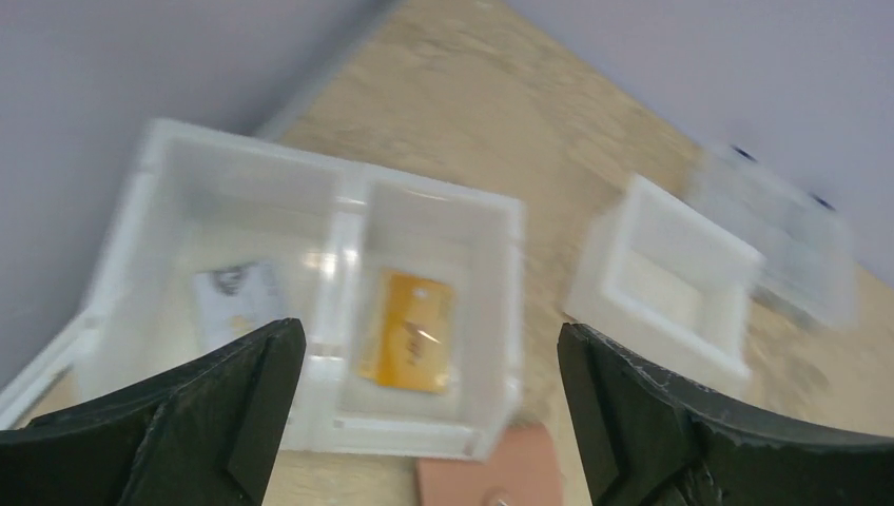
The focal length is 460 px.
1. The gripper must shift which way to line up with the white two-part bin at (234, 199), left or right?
Left
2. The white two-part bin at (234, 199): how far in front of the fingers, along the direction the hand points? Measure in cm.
17.2 centimeters
